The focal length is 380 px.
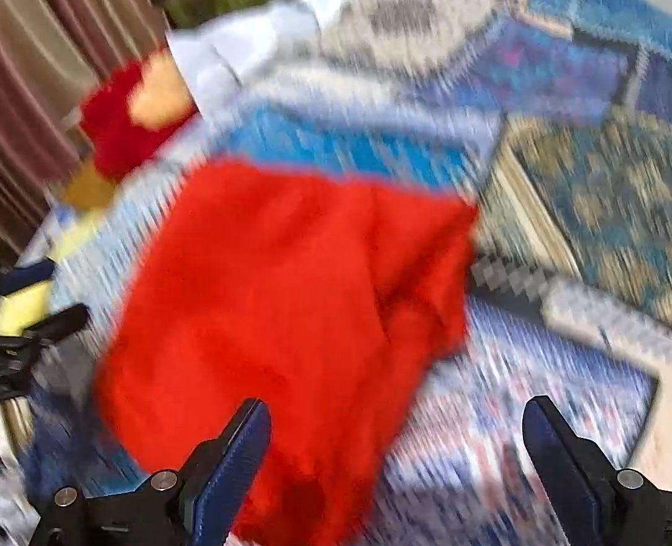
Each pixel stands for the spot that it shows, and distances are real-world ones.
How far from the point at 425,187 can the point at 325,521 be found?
244 millimetres

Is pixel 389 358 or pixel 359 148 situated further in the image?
pixel 359 148

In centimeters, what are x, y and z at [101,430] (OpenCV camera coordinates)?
(-21.8, 13.4, 27.7)

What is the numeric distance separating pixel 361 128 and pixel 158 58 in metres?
0.412

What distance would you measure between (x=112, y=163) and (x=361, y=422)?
510 millimetres

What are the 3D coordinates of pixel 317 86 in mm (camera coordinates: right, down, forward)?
(-28, -220, 415)

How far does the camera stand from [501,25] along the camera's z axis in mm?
400

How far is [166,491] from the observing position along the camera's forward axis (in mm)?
70

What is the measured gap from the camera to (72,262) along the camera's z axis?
328 millimetres

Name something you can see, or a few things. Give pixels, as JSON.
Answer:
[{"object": "striped curtain", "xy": [0, 65]}]

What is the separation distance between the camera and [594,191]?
20.9 cm

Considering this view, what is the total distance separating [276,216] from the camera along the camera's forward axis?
9.89 inches

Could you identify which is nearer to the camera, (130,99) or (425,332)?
(425,332)

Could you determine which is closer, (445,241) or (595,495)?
(595,495)

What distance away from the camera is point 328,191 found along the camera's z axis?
0.248m

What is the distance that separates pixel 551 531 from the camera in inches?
4.99

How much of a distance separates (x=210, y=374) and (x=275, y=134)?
10.51 inches

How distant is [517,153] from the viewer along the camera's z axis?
25.4cm
